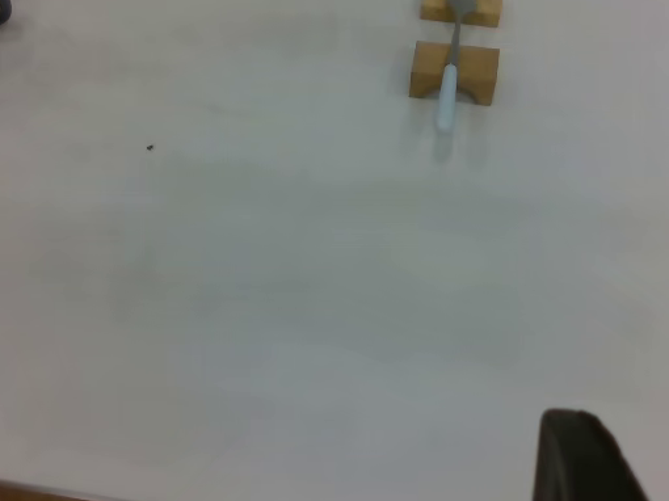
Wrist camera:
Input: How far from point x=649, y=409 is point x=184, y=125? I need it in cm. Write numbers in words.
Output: thirty-seven centimetres
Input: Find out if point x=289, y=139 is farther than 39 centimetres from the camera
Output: yep
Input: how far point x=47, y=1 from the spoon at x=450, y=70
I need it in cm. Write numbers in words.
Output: thirty-three centimetres
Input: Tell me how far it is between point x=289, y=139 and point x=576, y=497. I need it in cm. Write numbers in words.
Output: fifty-one centimetres
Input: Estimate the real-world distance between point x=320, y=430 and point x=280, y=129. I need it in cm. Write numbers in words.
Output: twenty-three centimetres
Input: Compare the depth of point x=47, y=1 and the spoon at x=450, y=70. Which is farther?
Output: point x=47, y=1
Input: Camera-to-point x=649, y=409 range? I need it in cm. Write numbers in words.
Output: forty-nine centimetres
